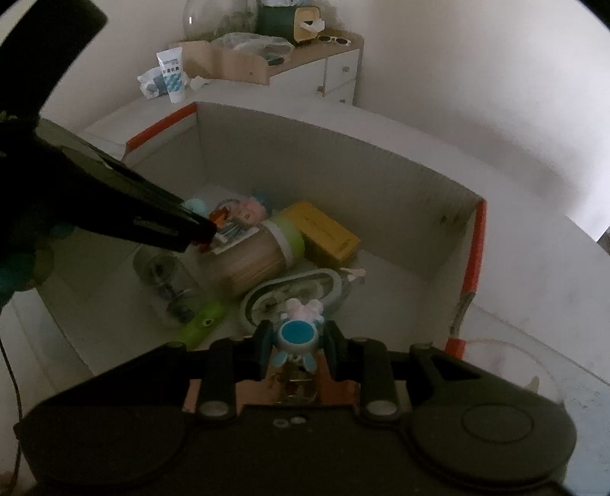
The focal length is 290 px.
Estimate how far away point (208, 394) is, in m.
0.063
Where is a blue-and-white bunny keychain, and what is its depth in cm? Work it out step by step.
Position in the image: (297, 336)
Endpoints: (278, 330), (319, 337)
Size in the image = sqrt((319 - 278)^2 + (337 - 330)^2) = 42 px
Actual size ≈ 2.1 cm
Distance = focal length * actual size / size in the image = 290 * 2.1 / 42 = 14.5 cm
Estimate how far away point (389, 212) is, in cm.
22.3
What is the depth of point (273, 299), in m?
0.218
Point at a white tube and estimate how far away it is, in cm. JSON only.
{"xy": [170, 59], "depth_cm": 41.3}
